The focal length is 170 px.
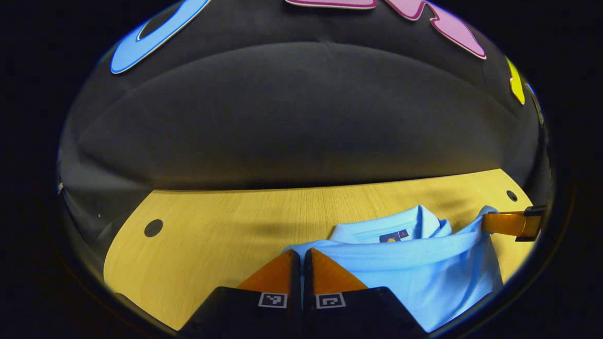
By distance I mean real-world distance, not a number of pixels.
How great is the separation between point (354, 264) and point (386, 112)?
0.672 feet

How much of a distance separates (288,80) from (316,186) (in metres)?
0.191

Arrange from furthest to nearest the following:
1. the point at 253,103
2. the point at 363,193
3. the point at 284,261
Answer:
the point at 363,193, the point at 253,103, the point at 284,261

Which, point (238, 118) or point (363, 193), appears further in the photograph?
point (363, 193)

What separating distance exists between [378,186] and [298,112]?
20.9cm

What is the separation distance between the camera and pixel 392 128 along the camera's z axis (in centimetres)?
19.6

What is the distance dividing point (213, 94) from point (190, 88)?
3.6cm

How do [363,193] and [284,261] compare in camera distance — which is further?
[363,193]

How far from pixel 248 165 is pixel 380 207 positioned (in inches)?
8.70

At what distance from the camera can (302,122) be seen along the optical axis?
19.2cm

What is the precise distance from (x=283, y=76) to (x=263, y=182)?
0.609 ft

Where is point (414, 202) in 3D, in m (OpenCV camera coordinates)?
(0.195, 0.063, 0.235)

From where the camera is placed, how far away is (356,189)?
28.7 centimetres

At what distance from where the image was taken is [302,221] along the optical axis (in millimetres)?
232

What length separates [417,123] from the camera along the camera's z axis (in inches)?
7.33

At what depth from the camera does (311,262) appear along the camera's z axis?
0.359 feet

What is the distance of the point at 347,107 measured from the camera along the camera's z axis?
0.587 ft

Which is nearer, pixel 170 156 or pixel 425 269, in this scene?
pixel 425 269

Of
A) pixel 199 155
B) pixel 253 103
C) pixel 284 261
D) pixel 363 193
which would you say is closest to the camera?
pixel 284 261

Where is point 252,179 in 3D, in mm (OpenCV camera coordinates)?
(-79, 17, 260)

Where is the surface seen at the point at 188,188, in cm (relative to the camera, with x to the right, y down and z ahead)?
(-22.4, 4.2, 27.4)

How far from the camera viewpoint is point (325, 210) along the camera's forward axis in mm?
250

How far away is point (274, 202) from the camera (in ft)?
0.893
